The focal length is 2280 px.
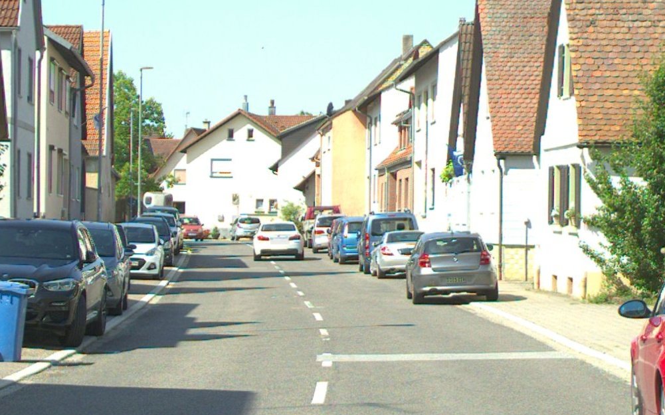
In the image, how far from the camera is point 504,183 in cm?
6408

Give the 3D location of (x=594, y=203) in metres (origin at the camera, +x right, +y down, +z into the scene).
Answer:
(5.53, -0.08, 48.00)

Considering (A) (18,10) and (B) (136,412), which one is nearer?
(B) (136,412)

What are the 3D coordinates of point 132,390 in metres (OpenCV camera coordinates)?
(-2.02, 1.84, 23.00)

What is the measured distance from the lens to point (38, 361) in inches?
1073

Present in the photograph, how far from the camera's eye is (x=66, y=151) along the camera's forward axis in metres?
72.6

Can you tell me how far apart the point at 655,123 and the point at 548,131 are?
48.2 feet

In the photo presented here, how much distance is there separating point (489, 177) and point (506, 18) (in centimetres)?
643

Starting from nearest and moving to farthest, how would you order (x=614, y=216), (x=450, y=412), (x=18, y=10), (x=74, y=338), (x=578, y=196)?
(x=450, y=412), (x=74, y=338), (x=614, y=216), (x=578, y=196), (x=18, y=10)

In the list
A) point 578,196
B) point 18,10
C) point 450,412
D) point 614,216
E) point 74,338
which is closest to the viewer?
point 450,412

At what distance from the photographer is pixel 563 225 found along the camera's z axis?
51518 millimetres

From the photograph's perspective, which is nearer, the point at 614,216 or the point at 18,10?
the point at 614,216

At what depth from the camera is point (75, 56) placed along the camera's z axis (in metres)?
74.0

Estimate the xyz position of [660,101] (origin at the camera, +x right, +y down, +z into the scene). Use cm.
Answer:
(660, -213, 4586)

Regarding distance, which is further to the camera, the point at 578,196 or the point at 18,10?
the point at 18,10

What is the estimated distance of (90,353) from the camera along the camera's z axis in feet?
96.6

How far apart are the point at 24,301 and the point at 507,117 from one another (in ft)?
123

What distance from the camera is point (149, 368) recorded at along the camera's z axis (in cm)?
2704

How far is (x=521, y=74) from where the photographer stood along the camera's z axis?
60.7 meters

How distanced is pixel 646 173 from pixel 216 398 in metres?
23.9

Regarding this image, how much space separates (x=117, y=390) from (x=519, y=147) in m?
36.6

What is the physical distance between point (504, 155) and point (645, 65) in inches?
682

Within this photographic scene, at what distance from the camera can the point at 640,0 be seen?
47458mm
